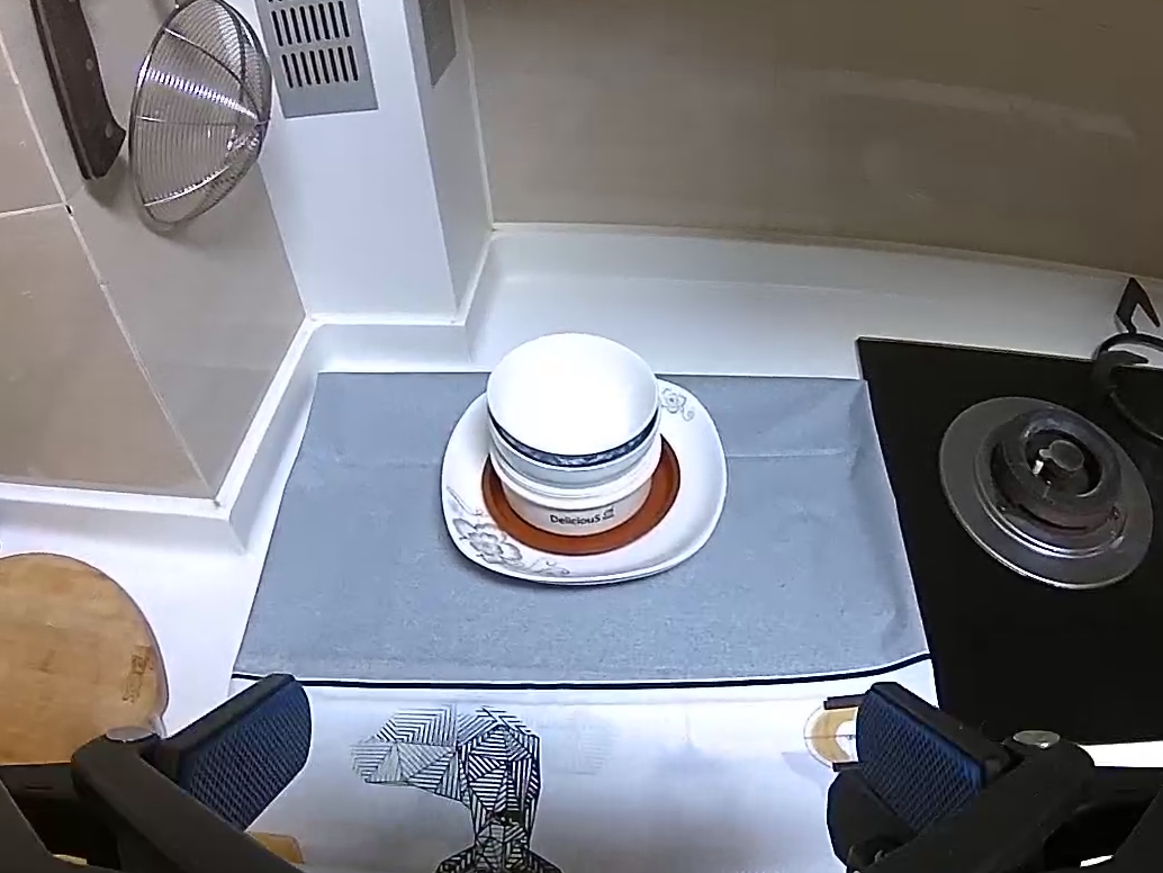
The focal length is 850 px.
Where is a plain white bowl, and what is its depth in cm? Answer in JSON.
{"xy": [570, 402], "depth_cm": 58.4}
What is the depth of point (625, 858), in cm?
48.4
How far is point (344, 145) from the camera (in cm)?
61.1
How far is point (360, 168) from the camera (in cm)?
62.7
